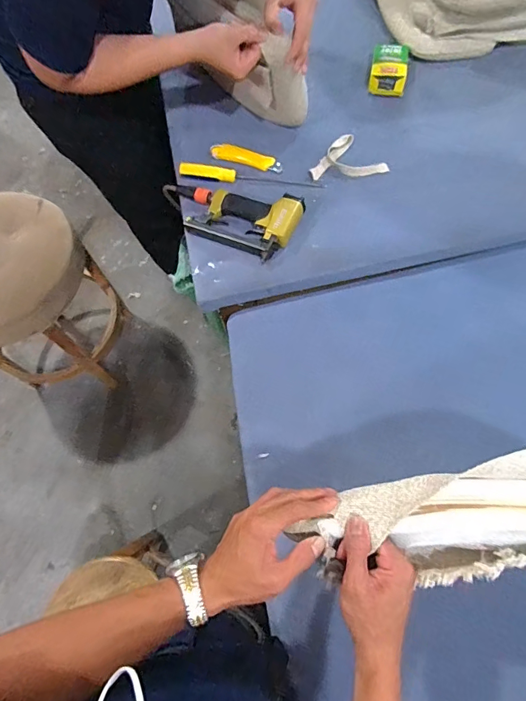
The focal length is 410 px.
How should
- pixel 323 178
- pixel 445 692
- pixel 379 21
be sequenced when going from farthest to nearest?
pixel 379 21
pixel 323 178
pixel 445 692

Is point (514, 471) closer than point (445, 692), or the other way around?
point (514, 471)

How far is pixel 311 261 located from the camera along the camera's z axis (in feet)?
2.47

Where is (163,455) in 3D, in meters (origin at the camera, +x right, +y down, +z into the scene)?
(-0.348, 0.366, 1.434)

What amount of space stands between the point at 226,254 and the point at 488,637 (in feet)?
2.29

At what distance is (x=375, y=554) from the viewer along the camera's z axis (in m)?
0.41

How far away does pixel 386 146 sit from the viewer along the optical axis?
846 millimetres

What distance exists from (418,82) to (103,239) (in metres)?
1.39

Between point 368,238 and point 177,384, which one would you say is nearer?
point 368,238

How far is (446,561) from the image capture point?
0.44 metres

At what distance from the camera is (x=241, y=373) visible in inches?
28.45

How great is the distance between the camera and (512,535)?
40.4 centimetres

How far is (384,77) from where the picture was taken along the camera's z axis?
0.90 meters

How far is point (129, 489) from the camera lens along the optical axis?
139.8cm

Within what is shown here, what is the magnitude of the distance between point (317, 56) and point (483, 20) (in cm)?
34.6

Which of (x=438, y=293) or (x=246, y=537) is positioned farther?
(x=438, y=293)

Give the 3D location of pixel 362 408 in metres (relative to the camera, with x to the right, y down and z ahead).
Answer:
(0.159, 0.093, 0.661)

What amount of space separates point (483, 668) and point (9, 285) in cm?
119.9

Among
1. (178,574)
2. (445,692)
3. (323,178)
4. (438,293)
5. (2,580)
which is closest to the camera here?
(178,574)

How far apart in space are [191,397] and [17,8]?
3.661 ft

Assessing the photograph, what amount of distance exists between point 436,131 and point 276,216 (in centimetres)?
41.5

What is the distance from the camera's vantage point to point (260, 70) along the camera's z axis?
2.582 feet

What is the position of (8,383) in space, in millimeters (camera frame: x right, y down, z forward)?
(-965, 124, 1558)
